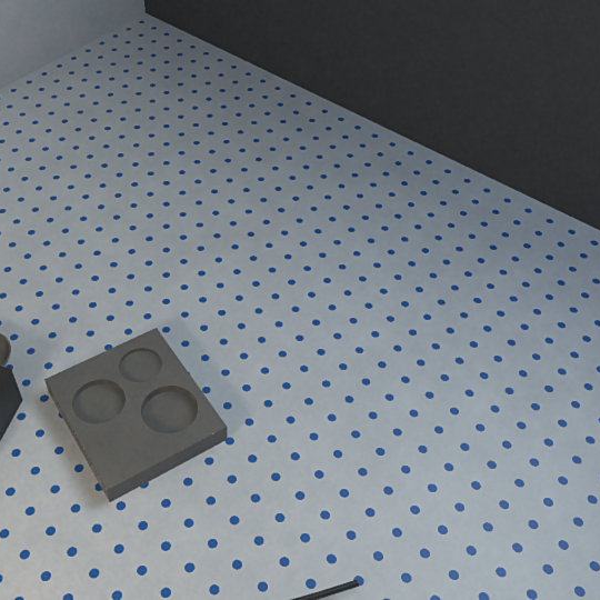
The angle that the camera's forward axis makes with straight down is 42°.
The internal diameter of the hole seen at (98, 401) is 5 cm.
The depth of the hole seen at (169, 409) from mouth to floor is 1 cm.
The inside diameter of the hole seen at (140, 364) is 4 cm.
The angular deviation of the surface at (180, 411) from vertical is 90°.
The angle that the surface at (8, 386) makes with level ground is 89°.
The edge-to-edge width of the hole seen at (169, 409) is 5 cm.
